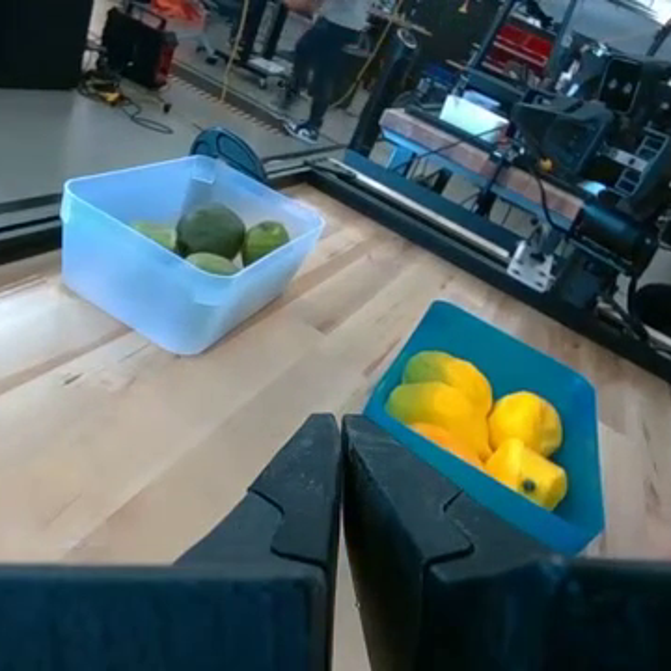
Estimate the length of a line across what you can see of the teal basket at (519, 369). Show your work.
True span ~ 14.0 cm
Edges: (399, 354), (601, 484)
Apparent span = sqrt((601 - 399)**2 + (484 - 354)**2) = 240 px
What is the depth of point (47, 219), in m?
0.430
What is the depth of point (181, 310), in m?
0.365
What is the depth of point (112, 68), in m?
4.282
